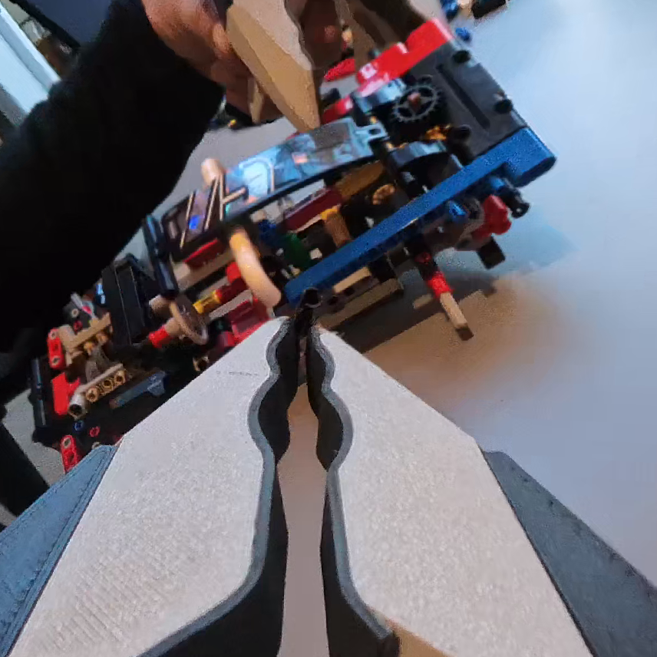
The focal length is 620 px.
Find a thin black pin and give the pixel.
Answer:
[308, 305]

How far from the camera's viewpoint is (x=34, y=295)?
0.431m

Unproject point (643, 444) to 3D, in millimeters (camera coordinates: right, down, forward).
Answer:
(87, 34, 174)

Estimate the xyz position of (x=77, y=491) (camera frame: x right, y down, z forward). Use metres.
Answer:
(-0.036, 0.024, 0.084)

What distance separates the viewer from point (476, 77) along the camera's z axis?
0.801 ft

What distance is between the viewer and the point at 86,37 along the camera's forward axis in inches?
47.60

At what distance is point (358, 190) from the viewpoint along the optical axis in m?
0.238

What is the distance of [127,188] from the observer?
40.1 cm

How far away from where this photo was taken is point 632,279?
0.221 meters

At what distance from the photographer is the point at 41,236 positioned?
16.05 inches

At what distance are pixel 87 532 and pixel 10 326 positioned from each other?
0.418 metres

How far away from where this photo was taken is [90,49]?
0.372 m
